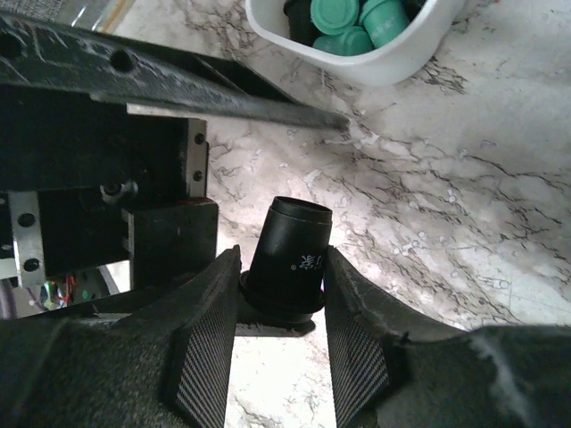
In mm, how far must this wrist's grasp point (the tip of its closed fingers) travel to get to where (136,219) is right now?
69

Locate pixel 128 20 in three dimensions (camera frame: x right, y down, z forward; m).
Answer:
(-0.231, -0.286, 0.505)

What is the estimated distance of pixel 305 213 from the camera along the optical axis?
12.8 cm

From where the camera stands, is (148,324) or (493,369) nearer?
(493,369)

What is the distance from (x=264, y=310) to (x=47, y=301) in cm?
44.9

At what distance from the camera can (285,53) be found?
343 mm

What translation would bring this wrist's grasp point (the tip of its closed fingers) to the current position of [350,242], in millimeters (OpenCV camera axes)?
(56, 4, 132)

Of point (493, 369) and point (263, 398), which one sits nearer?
point (493, 369)

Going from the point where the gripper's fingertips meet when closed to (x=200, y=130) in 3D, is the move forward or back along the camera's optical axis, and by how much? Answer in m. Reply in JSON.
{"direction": "forward", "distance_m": 0.034}

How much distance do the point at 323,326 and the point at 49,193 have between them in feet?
0.69

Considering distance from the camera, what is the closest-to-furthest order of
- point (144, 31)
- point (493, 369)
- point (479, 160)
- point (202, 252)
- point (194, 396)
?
1. point (493, 369)
2. point (194, 396)
3. point (202, 252)
4. point (479, 160)
5. point (144, 31)

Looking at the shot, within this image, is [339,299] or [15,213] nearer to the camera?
[339,299]

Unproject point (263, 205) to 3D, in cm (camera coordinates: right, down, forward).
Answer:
(-2.2, -1.0, 33.0)

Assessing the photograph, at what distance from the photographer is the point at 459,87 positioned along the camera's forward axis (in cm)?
25.3

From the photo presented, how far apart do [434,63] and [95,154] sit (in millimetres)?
244

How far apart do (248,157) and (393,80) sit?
0.499ft

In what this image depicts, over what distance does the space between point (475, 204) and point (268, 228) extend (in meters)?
0.17

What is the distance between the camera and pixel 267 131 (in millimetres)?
340

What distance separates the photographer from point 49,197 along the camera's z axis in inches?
5.94

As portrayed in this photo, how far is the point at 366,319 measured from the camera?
7.7 centimetres

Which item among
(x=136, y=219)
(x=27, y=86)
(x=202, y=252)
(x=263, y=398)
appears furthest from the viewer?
(x=263, y=398)

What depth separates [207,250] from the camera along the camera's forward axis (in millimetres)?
198

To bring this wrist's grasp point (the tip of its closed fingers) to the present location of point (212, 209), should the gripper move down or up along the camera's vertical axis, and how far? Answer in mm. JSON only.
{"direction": "up", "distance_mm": 21}

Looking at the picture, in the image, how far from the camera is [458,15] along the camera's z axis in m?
0.26

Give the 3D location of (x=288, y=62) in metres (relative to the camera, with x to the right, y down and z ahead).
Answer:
(0.001, -0.149, 0.338)

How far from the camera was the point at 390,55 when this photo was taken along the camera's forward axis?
22.3 cm

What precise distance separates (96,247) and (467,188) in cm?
23.1
